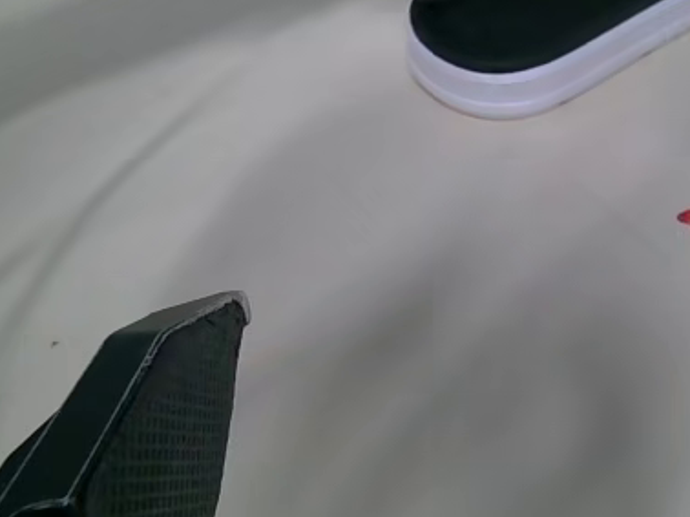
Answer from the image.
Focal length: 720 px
[request] Could you check if point column 311, row 238 is closer to the camera than 100 mm? True or false?
[reply] false
[request] Could you estimate how far point column 610, row 154 is from the camera?
[reply] 247 mm
[request] is the camera less than 90 mm away from point column 563, row 457
True or false?
[reply] false
[request] Depth to point column 176, row 95, please.
[reply] 315 mm
[request] How far from the camera would you say point column 590, row 77 is?
[reply] 266 mm
[request] Can you tell how far point column 77, row 165 is from the camera?
[reply] 302 mm
[request] Between point column 563, row 457 and point column 176, row 95, how far is it?
[reply] 220 mm
